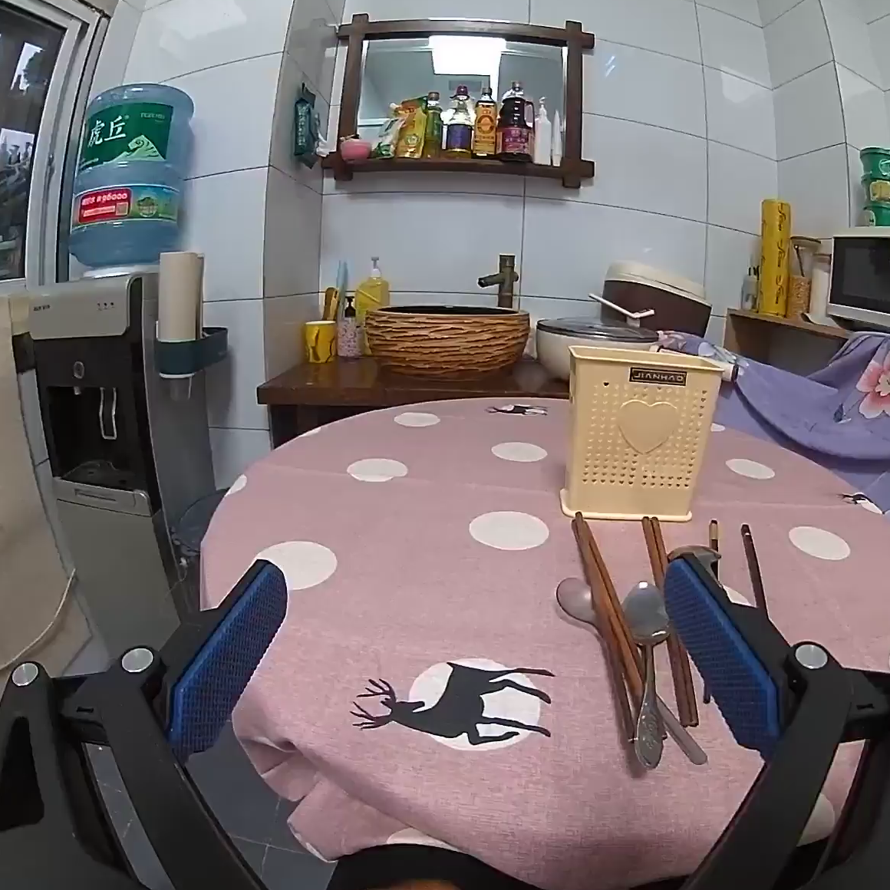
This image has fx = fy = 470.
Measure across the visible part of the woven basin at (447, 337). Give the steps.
Real span ≈ 35.6 cm
Edges: (365, 344), (525, 344)
Span in the image = 525 - 365 = 160 px
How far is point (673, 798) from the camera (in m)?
0.15
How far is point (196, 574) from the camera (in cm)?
77.6
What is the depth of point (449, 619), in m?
0.29
